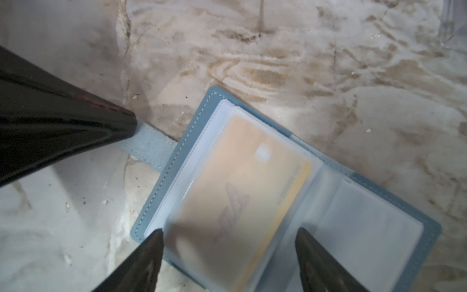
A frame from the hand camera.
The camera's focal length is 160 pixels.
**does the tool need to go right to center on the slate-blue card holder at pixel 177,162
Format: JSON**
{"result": false}

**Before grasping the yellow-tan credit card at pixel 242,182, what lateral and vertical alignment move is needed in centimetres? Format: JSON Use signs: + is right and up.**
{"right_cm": 0.9, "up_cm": 2.5}

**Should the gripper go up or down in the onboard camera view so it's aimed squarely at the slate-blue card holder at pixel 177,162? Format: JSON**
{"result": "up"}

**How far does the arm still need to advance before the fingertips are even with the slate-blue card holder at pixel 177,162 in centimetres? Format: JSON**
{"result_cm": 2.4}

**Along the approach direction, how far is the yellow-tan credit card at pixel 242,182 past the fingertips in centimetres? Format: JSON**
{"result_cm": 1.5}

